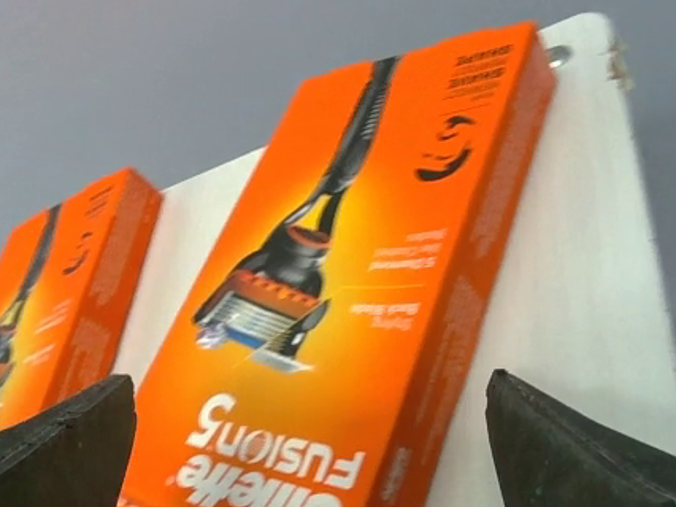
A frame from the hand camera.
(1) I need to know if the spot at pixel (624, 207) is closer than 40 centimetres to the camera.
(A) No
(B) Yes
Solution: (B)
(2) Checking: how far is the spot at pixel (330, 313) from my camera right now?
(A) 18 centimetres
(B) 38 centimetres
(C) 82 centimetres
Solution: (A)
(3) How far back from the spot at pixel (251, 488) is the spot at pixel (378, 129) along the optical axis?
(A) 6 centimetres
(B) 4 centimetres
Solution: (A)
(4) What is the distance between the camera and the spot at pixel (153, 37)?
(A) 110 centimetres
(B) 62 centimetres
(C) 20 centimetres
(D) 35 centimetres
Solution: (D)
(5) Camera distance of the spot at pixel (311, 132)?
(A) 24 centimetres
(B) 42 centimetres
(C) 73 centimetres
Solution: (A)
(6) How far does the camera sit from the spot at pixel (211, 325)?
(A) 20 centimetres
(B) 13 centimetres
(C) 31 centimetres
Solution: (A)
(7) Give an estimate of the distance between the spot at pixel (624, 207) and the spot at pixel (251, 488).
(A) 12 centimetres
(B) 3 centimetres
(C) 6 centimetres
(D) 25 centimetres
Solution: (A)
